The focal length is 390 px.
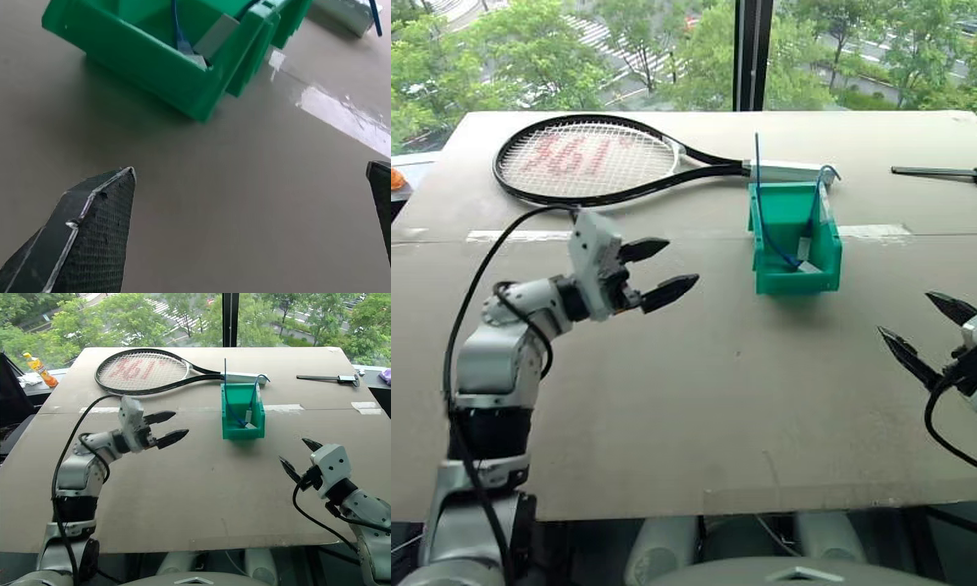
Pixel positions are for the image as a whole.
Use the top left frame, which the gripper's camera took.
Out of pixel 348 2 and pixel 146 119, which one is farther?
pixel 348 2

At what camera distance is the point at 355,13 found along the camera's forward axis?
408 millimetres

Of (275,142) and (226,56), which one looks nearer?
(226,56)

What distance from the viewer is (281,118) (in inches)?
11.40

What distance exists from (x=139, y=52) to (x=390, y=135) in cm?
20.9

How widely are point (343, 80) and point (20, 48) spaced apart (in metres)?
0.266

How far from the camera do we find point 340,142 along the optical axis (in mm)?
287

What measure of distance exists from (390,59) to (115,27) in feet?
1.014

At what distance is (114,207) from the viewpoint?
0.090 metres

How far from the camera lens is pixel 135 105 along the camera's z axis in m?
0.257

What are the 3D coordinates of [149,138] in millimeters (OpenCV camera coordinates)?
(-28, -5, 241)

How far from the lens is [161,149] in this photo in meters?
0.238

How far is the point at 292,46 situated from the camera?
0.372m

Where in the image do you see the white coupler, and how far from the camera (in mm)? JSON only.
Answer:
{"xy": [216, 35], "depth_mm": 283}

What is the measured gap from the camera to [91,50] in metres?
0.250

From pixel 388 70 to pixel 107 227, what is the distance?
1.246 ft

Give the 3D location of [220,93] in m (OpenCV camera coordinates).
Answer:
(0.015, -0.031, 0.230)

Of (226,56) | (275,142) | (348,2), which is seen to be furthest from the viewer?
(348,2)
